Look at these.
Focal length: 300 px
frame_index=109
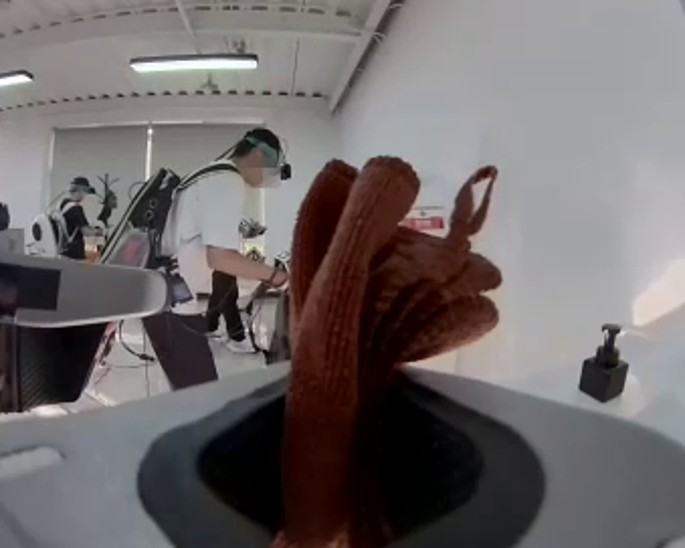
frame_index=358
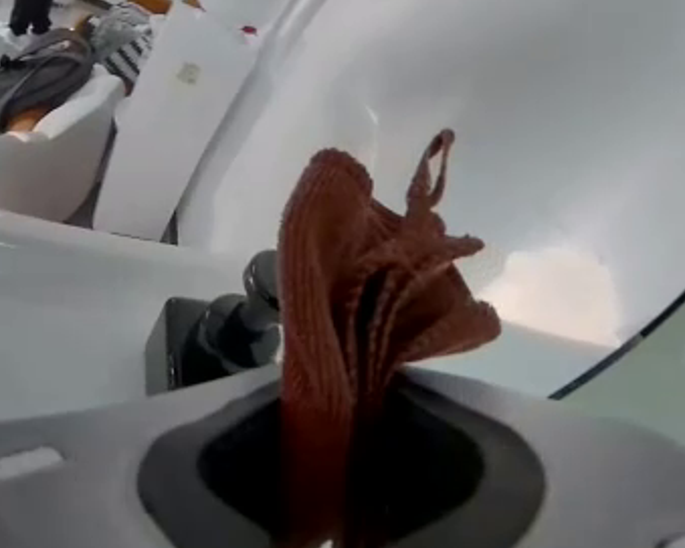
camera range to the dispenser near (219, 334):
15.6 centimeters.
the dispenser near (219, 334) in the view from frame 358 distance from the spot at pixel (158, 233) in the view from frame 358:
119.6 centimeters.
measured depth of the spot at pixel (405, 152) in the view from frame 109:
195.1 centimeters.
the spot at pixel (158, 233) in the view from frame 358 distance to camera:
112.1 centimeters.
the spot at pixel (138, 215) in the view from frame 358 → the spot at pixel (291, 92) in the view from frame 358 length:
77.9 centimeters.
